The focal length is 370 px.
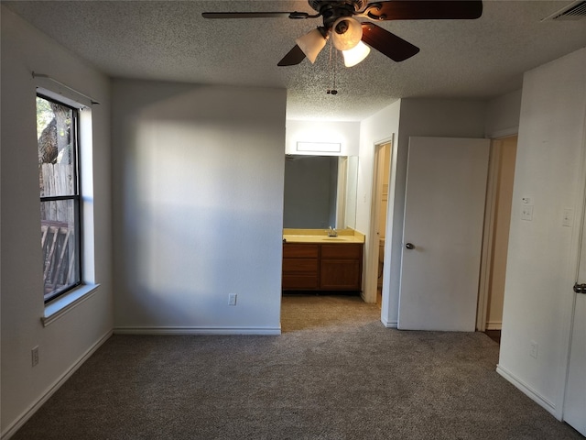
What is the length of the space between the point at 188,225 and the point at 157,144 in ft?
2.49

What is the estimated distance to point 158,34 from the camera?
7.18 ft

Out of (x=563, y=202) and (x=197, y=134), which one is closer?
(x=563, y=202)

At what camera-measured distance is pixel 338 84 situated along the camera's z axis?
311cm

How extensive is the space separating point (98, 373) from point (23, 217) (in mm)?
1298

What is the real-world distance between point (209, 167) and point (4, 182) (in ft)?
5.31

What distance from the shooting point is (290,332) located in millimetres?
3590

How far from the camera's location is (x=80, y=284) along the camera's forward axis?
295cm

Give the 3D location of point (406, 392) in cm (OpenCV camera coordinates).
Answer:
(79, 120, 257)

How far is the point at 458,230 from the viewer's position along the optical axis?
141 inches

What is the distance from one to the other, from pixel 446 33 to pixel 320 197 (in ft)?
10.6

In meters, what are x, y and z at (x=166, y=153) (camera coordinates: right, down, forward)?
(-1.12, -0.59, 3.29)

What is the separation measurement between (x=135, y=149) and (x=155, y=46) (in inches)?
44.7

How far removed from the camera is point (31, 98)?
2.14 m

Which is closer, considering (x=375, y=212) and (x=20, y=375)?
(x=20, y=375)

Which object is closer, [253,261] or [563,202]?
[563,202]

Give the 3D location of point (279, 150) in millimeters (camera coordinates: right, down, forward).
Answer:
(-121, -631, 3385)

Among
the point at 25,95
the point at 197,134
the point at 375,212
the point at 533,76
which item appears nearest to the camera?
the point at 25,95

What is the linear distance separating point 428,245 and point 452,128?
1.16 m

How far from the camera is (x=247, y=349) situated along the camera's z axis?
319 cm

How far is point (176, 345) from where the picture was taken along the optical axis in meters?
3.23

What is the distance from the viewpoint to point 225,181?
132 inches

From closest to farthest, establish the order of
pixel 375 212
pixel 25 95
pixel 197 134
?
pixel 25 95 < pixel 197 134 < pixel 375 212
